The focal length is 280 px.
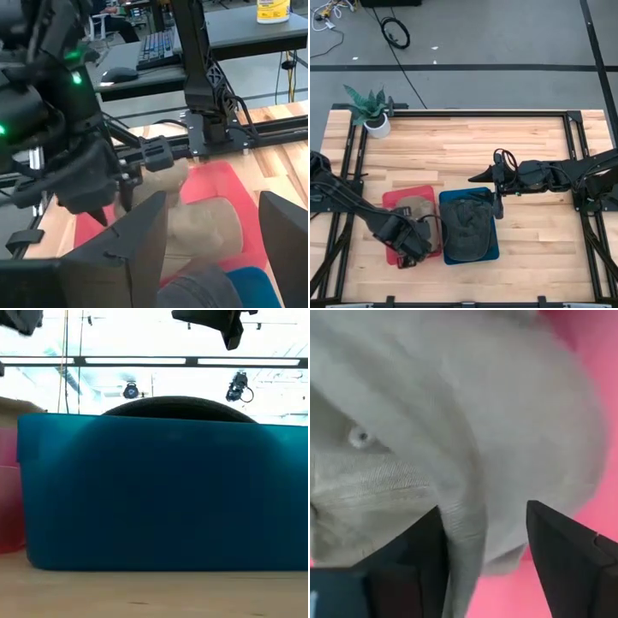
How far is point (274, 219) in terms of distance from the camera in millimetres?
86

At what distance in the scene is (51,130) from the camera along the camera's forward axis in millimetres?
248

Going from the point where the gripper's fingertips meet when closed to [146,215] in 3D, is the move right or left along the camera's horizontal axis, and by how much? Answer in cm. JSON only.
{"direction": "left", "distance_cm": 2.6}

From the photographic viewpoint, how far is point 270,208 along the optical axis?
8.8 cm

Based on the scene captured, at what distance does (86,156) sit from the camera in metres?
0.253

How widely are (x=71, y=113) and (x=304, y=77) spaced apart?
307.8cm

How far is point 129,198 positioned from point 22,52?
170 millimetres

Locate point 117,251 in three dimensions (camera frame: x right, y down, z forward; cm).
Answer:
(-0.8, 2.1, 6.1)

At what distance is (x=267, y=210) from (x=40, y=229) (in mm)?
503

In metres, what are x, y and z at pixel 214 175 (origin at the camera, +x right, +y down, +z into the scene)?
(0.112, 0.039, 0.499)

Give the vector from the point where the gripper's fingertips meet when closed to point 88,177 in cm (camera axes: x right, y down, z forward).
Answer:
(-8.2, 0.2, 14.9)

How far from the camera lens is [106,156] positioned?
26.9 centimetres

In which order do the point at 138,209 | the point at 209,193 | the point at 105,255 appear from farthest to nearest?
the point at 209,193, the point at 138,209, the point at 105,255

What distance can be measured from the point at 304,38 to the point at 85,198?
0.840m

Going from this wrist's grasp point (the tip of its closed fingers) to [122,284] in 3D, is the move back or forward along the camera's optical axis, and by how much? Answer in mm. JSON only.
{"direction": "back", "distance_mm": 54}

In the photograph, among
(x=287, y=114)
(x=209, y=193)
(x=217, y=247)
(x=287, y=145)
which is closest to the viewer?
(x=217, y=247)

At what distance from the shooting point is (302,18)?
0.861 m

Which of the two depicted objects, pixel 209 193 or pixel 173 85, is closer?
pixel 209 193

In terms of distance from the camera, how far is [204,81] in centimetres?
49.5

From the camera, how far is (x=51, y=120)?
251 mm

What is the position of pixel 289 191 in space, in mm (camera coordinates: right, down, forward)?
(238, 65, 458)

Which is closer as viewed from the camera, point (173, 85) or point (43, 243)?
point (43, 243)

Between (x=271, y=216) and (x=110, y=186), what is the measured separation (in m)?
0.192

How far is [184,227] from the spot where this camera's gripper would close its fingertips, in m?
0.223

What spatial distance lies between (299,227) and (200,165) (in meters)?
0.490

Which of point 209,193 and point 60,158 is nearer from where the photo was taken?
point 60,158

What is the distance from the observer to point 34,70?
0.764 feet
